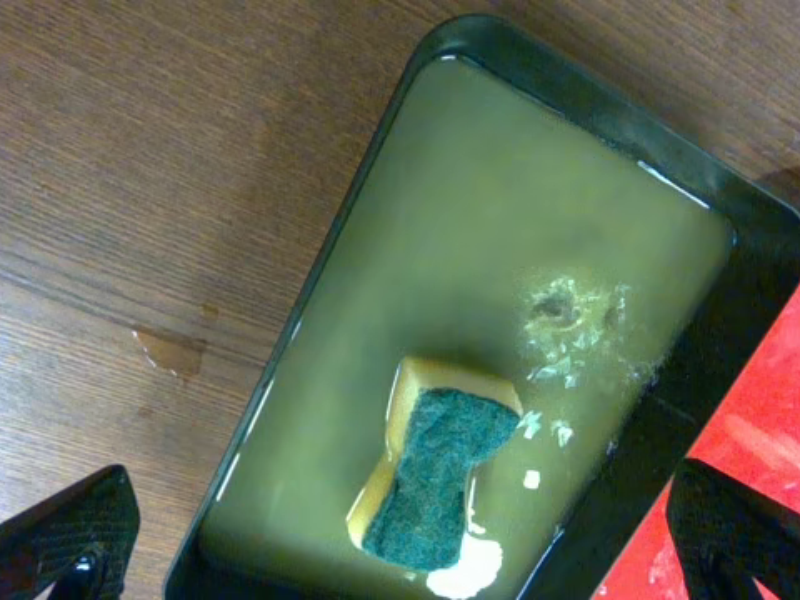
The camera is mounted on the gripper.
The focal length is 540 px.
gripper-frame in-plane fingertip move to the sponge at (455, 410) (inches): 0.8 to the right and 2.8 down
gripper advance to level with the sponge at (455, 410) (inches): 4.6
